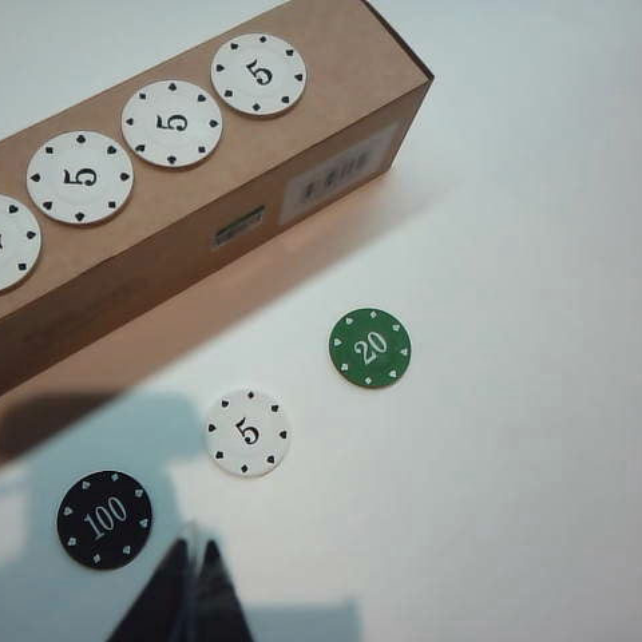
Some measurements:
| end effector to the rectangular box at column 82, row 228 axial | 0.146m |
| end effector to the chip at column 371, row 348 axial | 0.181m |
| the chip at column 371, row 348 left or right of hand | right |
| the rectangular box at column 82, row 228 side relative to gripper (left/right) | left |
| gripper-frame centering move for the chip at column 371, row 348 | 0.064m to the right; 0.070m down |
